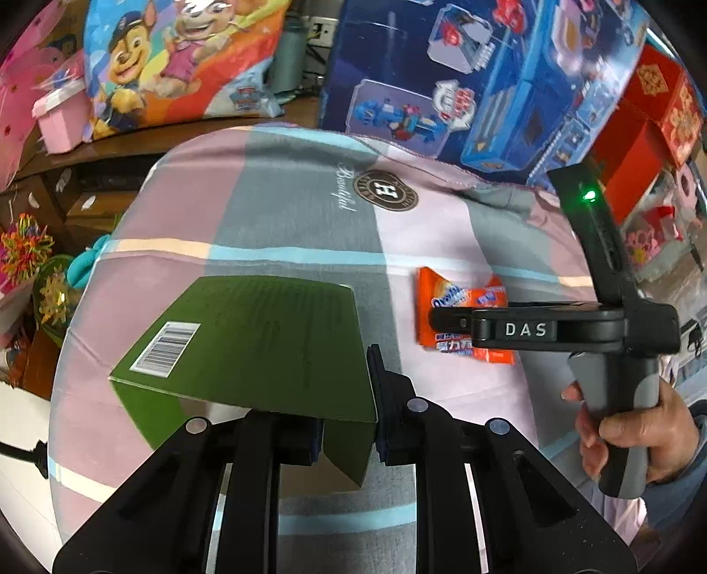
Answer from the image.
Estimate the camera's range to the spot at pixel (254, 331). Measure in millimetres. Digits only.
106
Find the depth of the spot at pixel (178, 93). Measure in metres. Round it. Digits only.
0.26
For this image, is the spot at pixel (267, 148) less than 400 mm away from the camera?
yep
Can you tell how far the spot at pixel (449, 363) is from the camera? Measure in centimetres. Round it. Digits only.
20
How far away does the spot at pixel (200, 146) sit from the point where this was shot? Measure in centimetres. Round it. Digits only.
26
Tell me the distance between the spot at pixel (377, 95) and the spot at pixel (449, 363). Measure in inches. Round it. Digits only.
11
